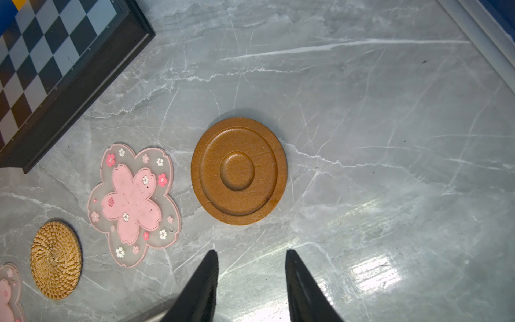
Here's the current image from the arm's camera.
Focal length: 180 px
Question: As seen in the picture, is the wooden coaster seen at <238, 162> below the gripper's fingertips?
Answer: No.

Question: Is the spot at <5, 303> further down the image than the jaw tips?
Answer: Yes.

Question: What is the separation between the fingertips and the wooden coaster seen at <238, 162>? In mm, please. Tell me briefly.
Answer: 115 mm from the fingertips.

